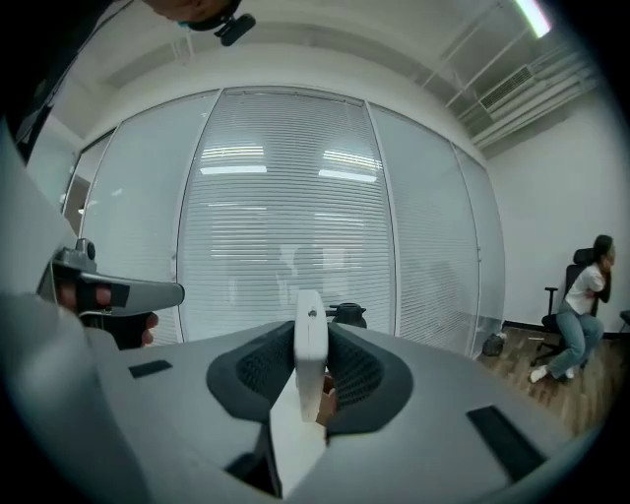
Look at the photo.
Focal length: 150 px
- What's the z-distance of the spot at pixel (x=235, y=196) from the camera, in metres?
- around 0.637 metres
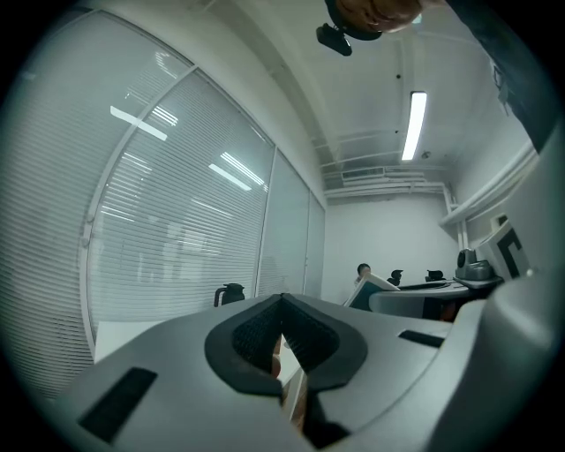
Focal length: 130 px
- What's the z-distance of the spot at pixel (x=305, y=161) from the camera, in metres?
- around 2.182 metres
